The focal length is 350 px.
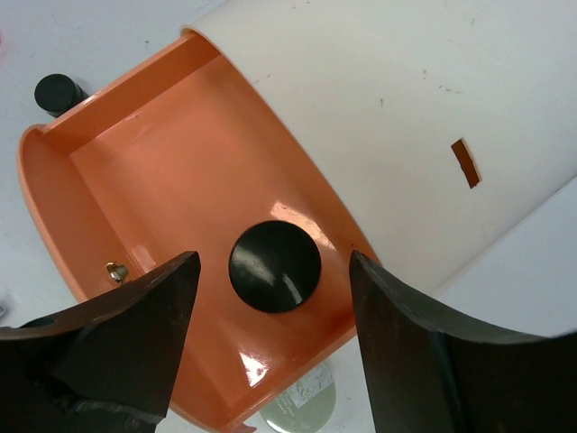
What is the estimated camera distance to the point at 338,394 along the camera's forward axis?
0.358m

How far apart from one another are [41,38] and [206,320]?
442 mm

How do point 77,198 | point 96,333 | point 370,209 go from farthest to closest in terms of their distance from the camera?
point 77,198
point 370,209
point 96,333

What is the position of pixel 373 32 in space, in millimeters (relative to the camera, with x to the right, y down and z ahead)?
(36, -80, 148)

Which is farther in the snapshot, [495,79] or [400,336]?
[495,79]

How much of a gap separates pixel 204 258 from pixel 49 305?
10.77 inches

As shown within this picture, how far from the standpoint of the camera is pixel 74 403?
0.067 metres

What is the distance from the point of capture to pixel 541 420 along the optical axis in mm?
44

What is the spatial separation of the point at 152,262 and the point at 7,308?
28.5 cm

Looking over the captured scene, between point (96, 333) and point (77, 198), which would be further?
point (77, 198)

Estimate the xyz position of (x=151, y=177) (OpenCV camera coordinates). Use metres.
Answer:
(-0.084, -0.027, 0.216)

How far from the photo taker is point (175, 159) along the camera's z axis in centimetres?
21.8

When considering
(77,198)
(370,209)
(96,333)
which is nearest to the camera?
(96,333)

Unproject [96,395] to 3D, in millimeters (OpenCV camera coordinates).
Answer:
(-40, 36, 73)

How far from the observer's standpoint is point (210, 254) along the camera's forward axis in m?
0.209

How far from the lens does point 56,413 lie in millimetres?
64

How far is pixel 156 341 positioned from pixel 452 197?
12.8 cm

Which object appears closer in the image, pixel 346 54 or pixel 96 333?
pixel 96 333

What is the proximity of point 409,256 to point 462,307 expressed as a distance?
269mm

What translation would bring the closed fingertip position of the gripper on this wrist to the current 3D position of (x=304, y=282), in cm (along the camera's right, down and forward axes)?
(1.5, 1.8, 5.0)

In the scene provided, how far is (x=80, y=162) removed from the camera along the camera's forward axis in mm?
215

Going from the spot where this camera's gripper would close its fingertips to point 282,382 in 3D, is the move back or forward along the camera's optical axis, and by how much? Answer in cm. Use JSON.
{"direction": "forward", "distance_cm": 2.5}

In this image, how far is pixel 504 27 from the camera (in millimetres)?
152

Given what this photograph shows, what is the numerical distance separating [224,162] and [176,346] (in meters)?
0.123

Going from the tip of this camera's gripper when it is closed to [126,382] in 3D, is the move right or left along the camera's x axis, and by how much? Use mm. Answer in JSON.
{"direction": "left", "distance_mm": 34}

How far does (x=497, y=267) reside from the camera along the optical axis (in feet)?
1.245

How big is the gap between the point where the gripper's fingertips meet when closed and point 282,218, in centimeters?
6.4
